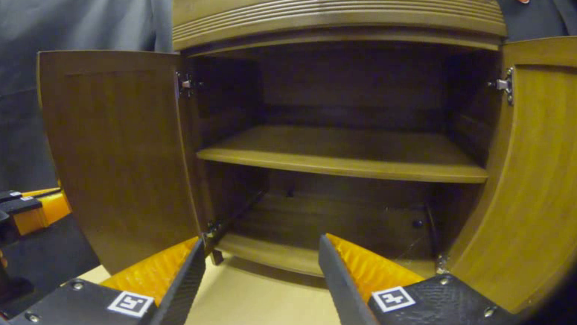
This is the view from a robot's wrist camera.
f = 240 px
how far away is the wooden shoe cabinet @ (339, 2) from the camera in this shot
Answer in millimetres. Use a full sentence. Seen from the camera, the wooden shoe cabinet @ (339, 2) lies at a depth of 72 mm.
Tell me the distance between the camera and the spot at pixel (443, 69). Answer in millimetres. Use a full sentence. Along the camera's viewing axis, the spot at pixel (443, 69) is 143 mm out.
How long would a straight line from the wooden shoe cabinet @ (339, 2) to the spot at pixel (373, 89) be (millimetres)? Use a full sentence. The distance from the wooden shoe cabinet @ (339, 2) to the spot at pixel (373, 89) is 111 mm.
